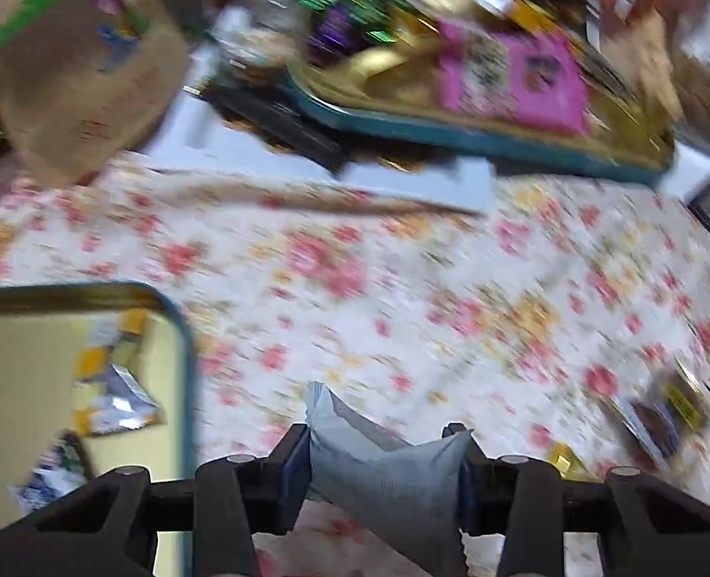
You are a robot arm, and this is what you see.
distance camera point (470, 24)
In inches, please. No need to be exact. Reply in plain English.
Point (470, 24) appears at a camera distance of 12 in.

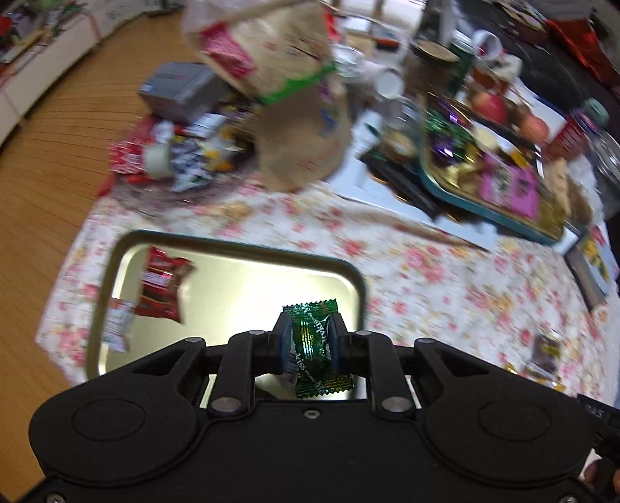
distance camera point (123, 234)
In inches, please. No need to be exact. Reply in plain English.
Point (123, 234) appears at a camera distance of 11 in.

